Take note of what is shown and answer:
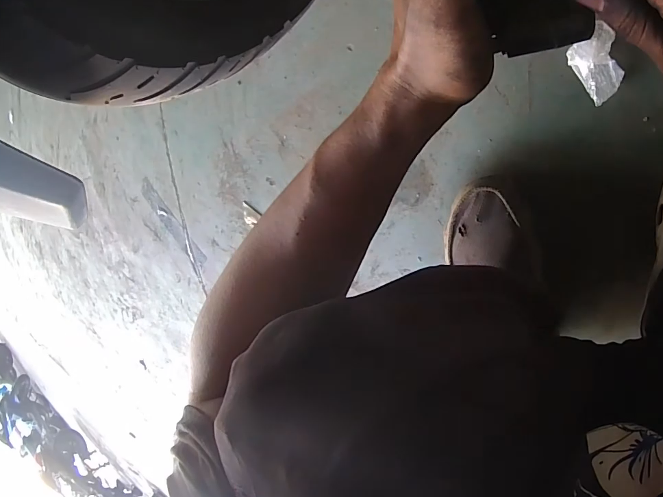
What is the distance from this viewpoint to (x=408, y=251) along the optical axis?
0.55m

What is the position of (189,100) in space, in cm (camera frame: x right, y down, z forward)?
(-23.5, -21.6, 61.1)

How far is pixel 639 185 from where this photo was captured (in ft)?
1.17

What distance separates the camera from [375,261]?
0.57 m

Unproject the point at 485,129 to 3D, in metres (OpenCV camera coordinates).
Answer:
(0.164, -0.130, 0.424)

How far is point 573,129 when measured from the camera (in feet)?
1.23

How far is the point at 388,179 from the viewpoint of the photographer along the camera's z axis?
219 millimetres

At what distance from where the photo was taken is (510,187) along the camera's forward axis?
1.352ft

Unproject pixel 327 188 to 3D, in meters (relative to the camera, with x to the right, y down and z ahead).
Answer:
(-0.002, -0.029, 0.206)

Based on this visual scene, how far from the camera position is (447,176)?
471 millimetres

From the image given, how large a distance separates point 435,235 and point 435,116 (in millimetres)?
340

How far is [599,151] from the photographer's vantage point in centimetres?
36.8

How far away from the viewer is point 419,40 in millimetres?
148

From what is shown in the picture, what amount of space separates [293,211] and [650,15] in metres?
0.19
